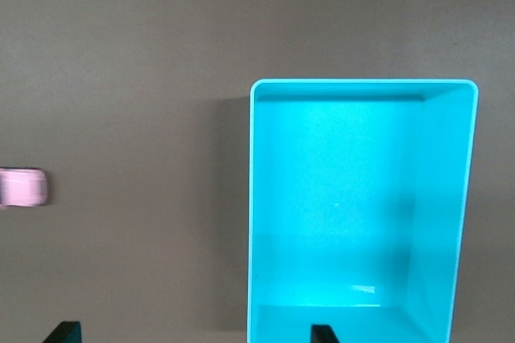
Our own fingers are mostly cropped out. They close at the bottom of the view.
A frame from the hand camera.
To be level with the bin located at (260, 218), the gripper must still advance 32.9 cm.
